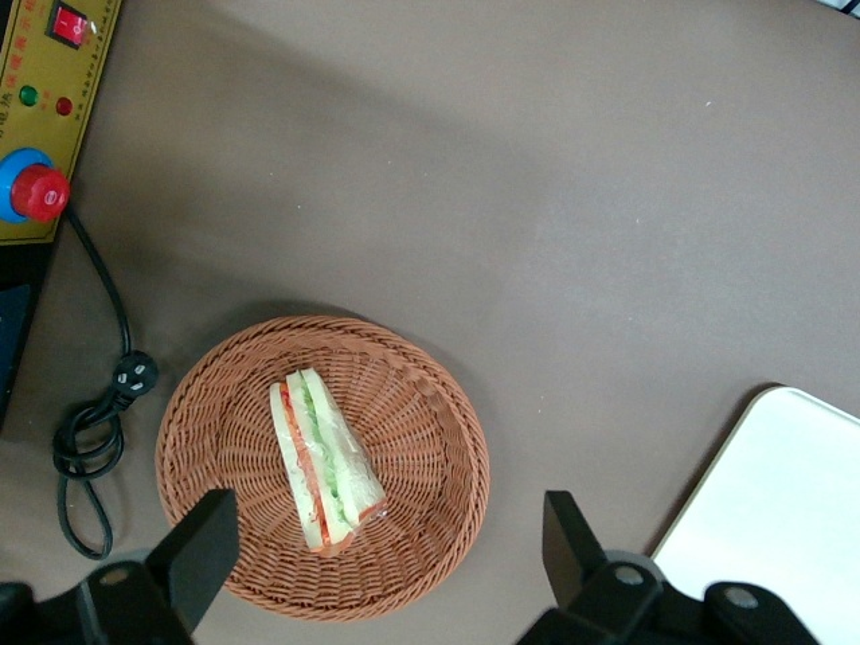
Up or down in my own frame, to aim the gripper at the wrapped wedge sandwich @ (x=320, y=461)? down
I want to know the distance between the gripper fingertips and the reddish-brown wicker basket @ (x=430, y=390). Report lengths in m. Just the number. 0.294
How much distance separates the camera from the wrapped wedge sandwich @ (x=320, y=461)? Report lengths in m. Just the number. 0.409
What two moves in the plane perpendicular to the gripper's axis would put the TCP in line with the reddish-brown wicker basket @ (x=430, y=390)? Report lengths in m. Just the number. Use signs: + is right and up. [0.011, -0.049]
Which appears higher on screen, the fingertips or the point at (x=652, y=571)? the fingertips
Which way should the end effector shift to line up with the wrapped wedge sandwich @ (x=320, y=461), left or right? left
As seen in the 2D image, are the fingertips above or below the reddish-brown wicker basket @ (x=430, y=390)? below
